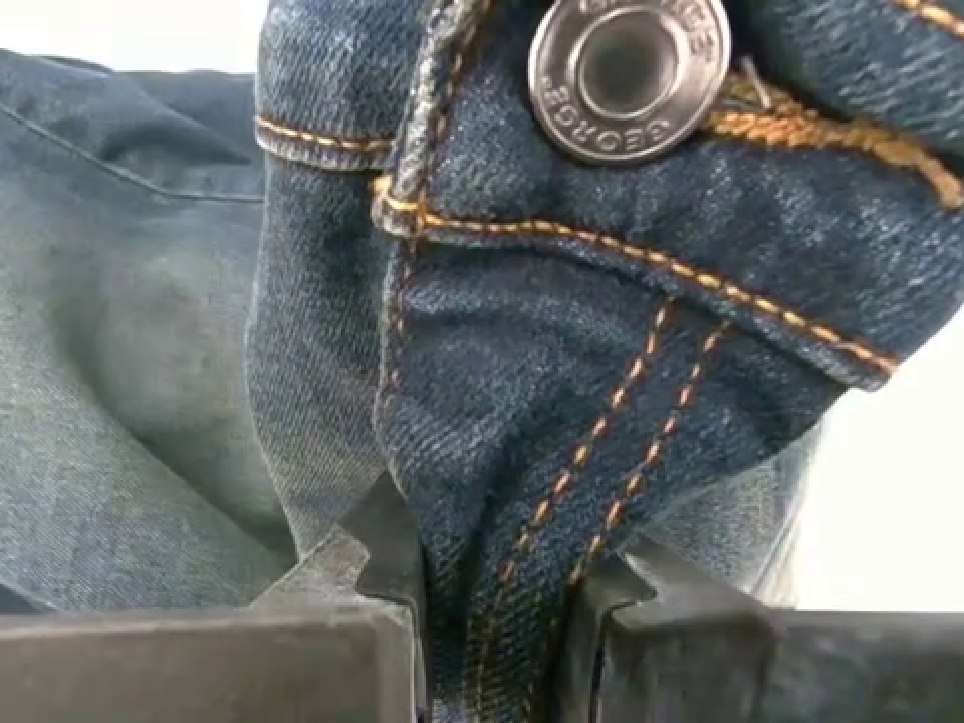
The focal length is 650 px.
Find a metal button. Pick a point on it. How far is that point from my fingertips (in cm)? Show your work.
Where the fingertips would meet: at (468, 481), depth ≈ 11.0 cm
Metal button: at (627, 71), depth ≈ 6.7 cm
Forward = object depth - fingertip depth = 6.7 - 11.0 = -4.3 cm
Right of the fingertips ≈ 1.3 cm
Down from the fingertips ≈ -5.0 cm
Distance = √(forward² + right² + down²) = √((-4.3)² + 1.3² + (-5.0)²) = 6.7 cm
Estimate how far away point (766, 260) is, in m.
0.07
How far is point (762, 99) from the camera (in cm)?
6.9
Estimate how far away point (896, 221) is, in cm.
6.9
